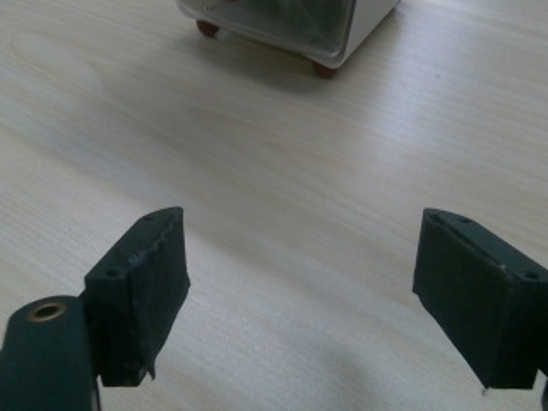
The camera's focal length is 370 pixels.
Query: What distance separates the point at (50, 269) from the camera, in metres?
Result: 0.150 m
Query: Depth to the point at (463, 369), please. Give it in metres.
Result: 0.135 m
Query: What's the as-the-crow-flies distance from the point at (463, 369) to the point at (107, 276), in metres?
Result: 0.129 m
